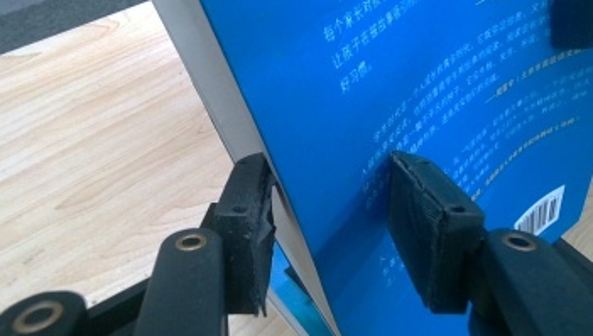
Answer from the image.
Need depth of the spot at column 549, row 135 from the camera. 16.3 centimetres
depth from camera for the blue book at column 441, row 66 11.5 centimetres
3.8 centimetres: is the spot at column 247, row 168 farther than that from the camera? yes
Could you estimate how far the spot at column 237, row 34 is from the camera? 6.3 centimetres
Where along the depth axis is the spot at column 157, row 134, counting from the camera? 32.1 centimetres
